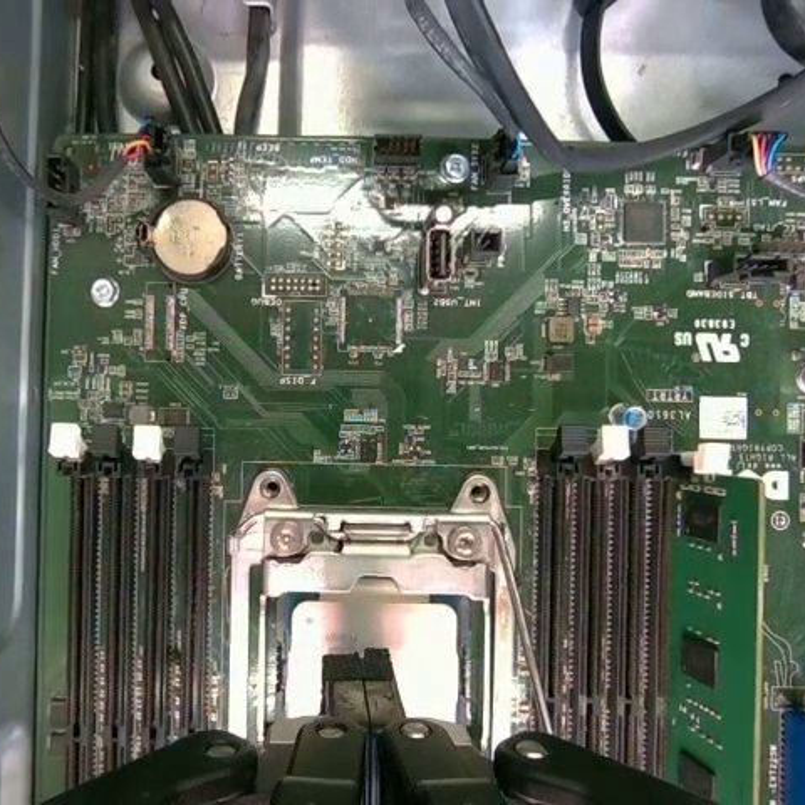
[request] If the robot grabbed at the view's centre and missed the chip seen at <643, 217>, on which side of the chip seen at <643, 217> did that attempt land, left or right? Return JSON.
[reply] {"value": "left"}
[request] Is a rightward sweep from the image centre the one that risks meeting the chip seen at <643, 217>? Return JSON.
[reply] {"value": "yes"}
